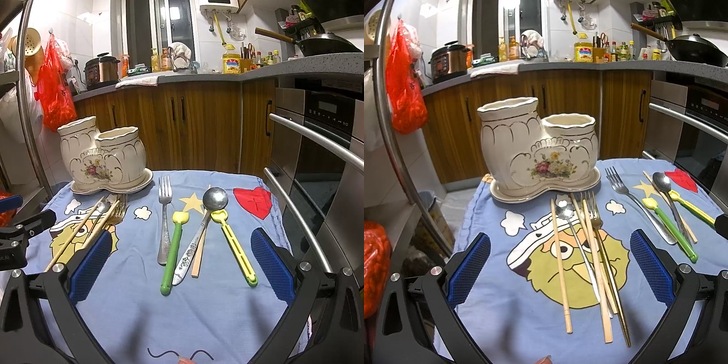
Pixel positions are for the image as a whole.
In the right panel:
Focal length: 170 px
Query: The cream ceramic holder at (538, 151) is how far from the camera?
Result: approx. 22.6 cm
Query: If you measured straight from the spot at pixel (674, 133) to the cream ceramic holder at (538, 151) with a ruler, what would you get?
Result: approx. 55.6 cm
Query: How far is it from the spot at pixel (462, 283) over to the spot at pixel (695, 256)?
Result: approx. 24.2 cm
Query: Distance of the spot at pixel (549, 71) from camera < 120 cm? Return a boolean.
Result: true
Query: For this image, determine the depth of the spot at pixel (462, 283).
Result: approx. 7.0 cm
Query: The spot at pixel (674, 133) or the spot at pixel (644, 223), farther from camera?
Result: the spot at pixel (674, 133)
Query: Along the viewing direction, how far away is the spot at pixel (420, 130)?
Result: approx. 89.5 cm
